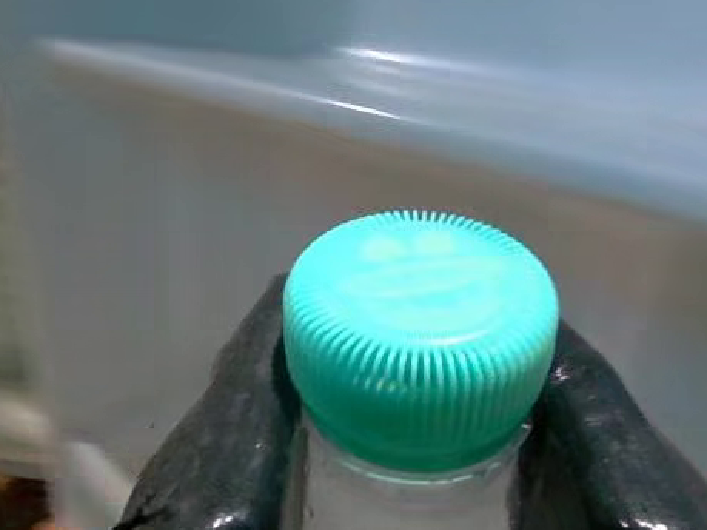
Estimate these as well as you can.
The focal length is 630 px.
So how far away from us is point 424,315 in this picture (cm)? 6.6 cm
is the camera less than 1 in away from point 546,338 No
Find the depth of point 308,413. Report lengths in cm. 6.9 cm
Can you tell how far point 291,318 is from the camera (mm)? 69 mm
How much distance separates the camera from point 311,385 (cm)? 6.7 cm
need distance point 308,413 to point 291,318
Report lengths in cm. 1.1 cm
